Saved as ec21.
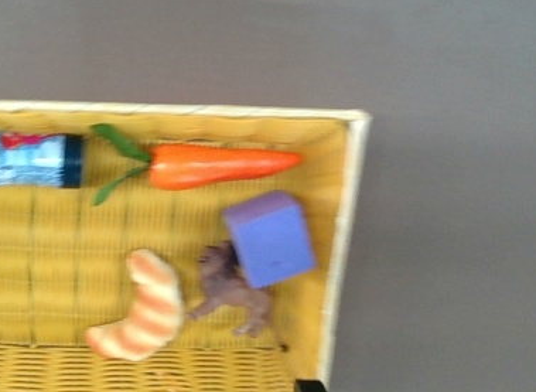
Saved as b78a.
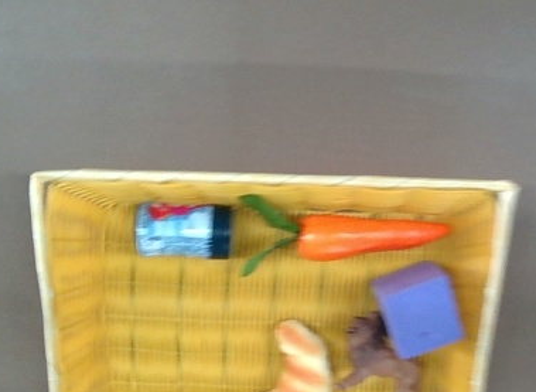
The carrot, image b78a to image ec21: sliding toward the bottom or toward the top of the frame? toward the top
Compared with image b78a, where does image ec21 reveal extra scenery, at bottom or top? bottom
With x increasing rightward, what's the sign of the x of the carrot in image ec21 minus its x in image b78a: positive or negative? negative
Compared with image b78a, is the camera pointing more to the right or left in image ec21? right
